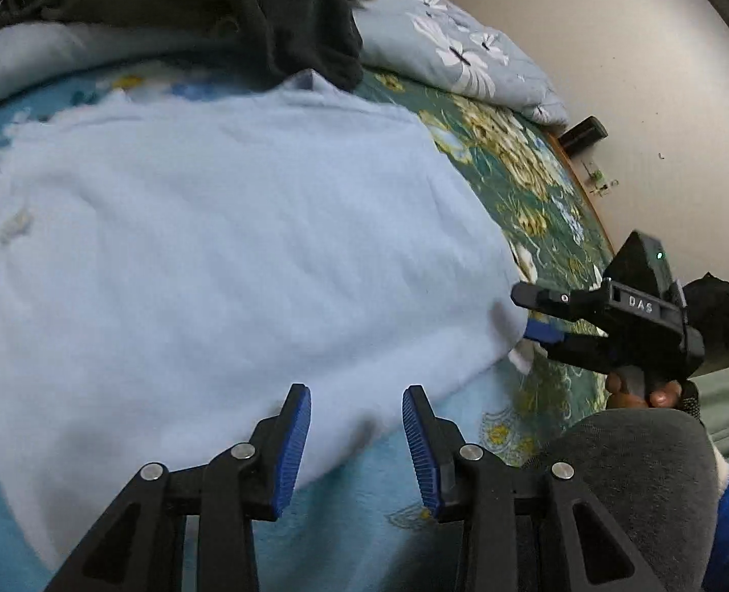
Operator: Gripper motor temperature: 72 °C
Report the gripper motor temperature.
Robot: 72 °C
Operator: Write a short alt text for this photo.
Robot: Black grippers with blue-lined fingers reach towards a pale blue cloth spread over floral bedding.
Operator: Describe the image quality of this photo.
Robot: Somewhat soft, with wide-angle distortion
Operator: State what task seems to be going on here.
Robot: Someone seems to be using hand-held grippers to fold or straighten a piece of cloth on a bed.
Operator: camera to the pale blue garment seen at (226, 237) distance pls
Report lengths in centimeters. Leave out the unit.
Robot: 13.9
